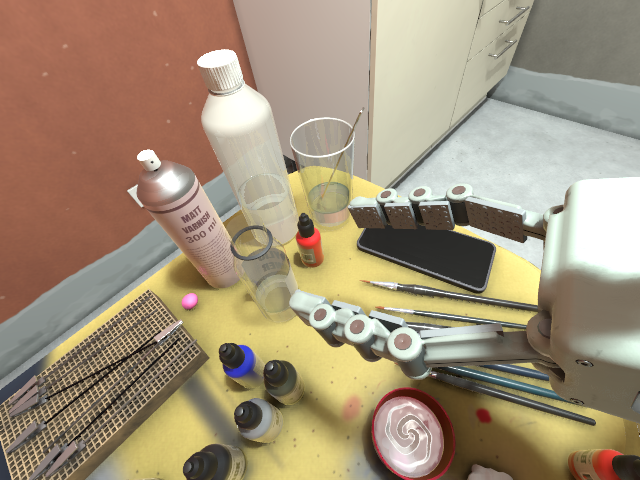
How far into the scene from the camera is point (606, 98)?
141.5 centimetres

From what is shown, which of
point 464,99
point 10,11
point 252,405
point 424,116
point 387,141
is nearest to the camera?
point 252,405

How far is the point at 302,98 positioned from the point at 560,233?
3.498 feet

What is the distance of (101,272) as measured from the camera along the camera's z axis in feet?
3.689

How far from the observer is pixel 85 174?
0.926 metres

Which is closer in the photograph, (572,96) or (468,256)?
(468,256)

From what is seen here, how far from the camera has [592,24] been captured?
4.249 feet

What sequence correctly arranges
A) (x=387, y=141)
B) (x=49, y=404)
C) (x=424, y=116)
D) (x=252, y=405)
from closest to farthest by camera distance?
(x=252, y=405)
(x=49, y=404)
(x=387, y=141)
(x=424, y=116)

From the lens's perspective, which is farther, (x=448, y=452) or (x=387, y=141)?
(x=387, y=141)

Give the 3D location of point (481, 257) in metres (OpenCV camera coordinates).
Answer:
(0.197, 0.021, 0.363)

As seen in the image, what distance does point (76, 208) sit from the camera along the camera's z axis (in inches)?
37.60

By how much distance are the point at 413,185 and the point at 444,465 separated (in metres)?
1.302

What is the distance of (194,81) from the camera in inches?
40.22

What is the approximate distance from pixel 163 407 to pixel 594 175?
5.829 feet

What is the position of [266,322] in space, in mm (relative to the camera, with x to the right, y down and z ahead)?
(-63, 97, 352)

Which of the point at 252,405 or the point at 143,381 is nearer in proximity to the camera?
the point at 252,405

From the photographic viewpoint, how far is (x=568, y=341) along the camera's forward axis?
0.307 feet

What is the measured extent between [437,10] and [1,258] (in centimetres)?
145.5

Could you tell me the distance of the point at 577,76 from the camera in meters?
1.437

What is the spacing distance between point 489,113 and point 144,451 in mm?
2012

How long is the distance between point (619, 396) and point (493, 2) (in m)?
1.435

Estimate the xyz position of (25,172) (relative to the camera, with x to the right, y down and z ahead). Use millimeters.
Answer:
(-810, -186, 820)

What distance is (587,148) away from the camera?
56.34 inches
